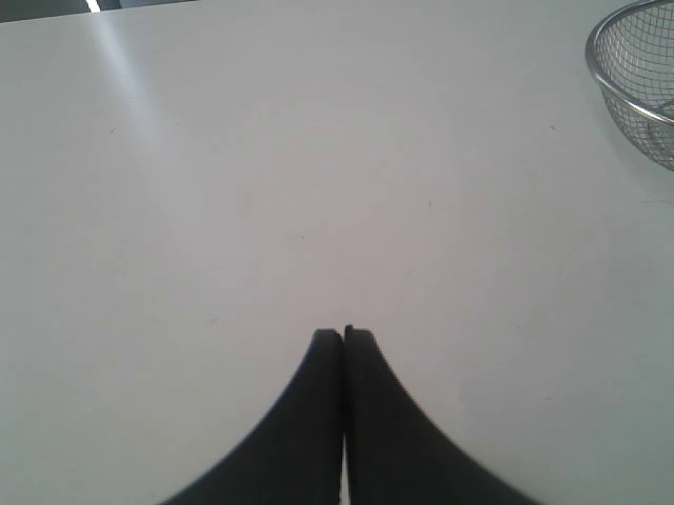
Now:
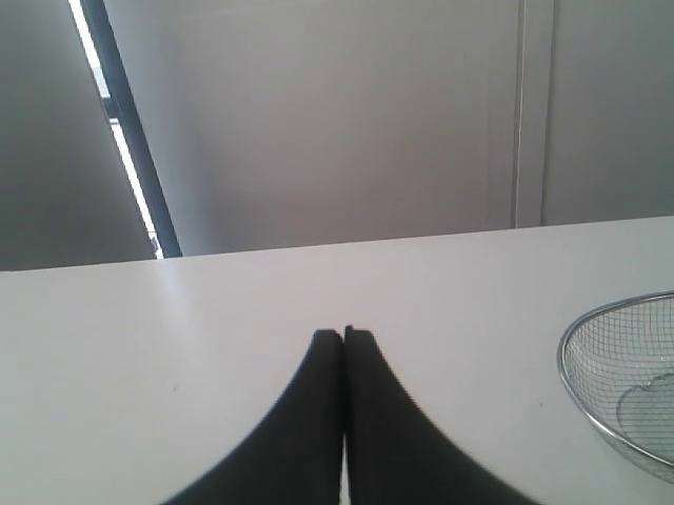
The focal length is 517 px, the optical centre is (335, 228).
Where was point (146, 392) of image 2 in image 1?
[77, 134]
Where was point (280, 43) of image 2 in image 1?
out of view
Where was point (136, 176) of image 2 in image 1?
out of view
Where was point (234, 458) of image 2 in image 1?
on the gripper
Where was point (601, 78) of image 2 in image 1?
out of view
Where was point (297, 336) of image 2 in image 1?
[260, 78]
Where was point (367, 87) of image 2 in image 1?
out of view
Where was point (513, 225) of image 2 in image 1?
out of view
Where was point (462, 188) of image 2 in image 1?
out of view
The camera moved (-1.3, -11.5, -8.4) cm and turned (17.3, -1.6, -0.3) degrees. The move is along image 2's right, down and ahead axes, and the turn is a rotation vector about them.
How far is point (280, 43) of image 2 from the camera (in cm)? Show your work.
In image 1: out of view, so can't triangulate
Depth ≈ 94.8 cm
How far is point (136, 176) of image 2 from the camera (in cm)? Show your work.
In image 1: out of view, so can't triangulate
Depth ≈ 100.6 cm
